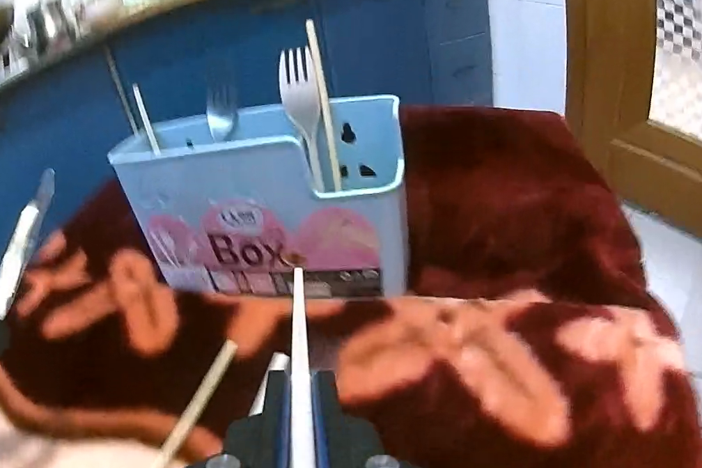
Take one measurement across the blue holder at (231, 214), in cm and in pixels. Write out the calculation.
Real size ≈ 13.0 cm
Edge pixels: (252, 107), (266, 295)
Apparent size = sqrt((266 - 252)^2 + (295 - 107)^2) = 189 px
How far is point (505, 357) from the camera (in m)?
0.21
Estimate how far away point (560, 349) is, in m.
0.20
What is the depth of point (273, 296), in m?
0.29
